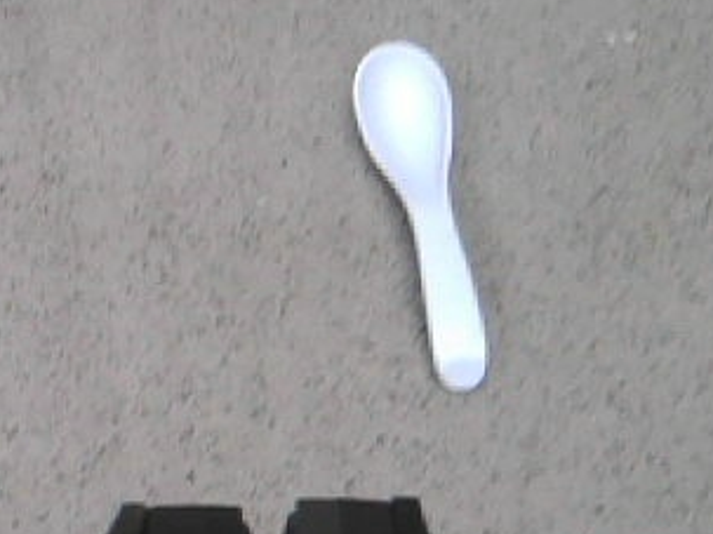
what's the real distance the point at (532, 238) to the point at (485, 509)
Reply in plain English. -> Around 0.113 m, point to point.
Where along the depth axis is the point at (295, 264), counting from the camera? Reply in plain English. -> It's roughly 0.410 m from the lens.
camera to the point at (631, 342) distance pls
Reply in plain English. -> Roughly 0.392 m from the viewpoint.
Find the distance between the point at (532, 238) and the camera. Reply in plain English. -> Estimated at 0.422 m.
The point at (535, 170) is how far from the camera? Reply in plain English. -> The camera is 0.445 m from the point at (535, 170).
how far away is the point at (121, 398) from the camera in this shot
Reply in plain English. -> That's 0.370 m.
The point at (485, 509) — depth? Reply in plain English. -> The point at (485, 509) sits about 0.349 m away.
